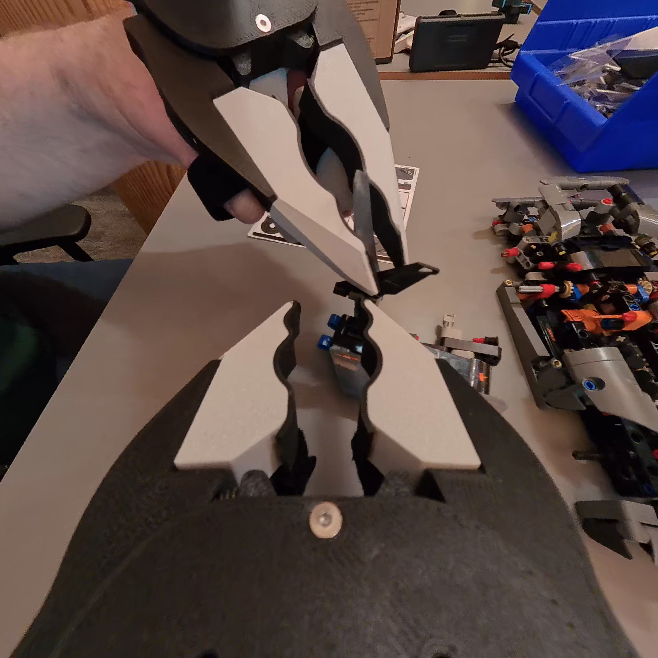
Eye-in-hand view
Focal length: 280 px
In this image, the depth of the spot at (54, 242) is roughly 38.4 centimeters.
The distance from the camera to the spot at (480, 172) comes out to 32.1 centimeters.
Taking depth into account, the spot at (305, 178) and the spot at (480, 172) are 30.1 centimeters apart.
